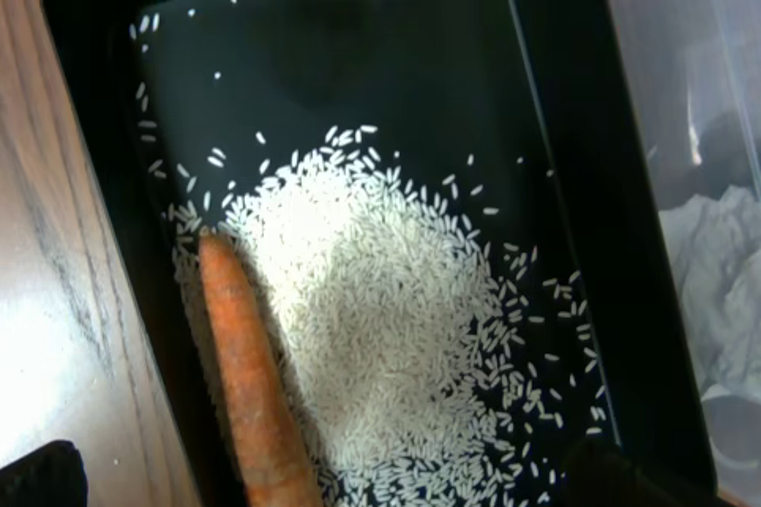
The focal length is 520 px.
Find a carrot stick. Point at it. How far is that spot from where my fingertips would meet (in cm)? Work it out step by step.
Where the fingertips would meet: pixel (316, 467), depth ~ 9.5 cm
Carrot stick: pixel (283, 495), depth ~ 18.6 cm
Forward = object depth - fingertip depth = 18.6 - 9.5 = 9.1 cm
Right of the fingertips ~ -1.3 cm
Down from the fingertips ~ 4.2 cm
Distance = sqrt(forward**2 + right**2 + down**2) = sqrt(9.1**2 + (-1.3)**2 + 4.2**2) = 10.1 cm
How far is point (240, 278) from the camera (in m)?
0.193
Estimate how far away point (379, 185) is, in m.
0.211
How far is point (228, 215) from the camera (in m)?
0.205
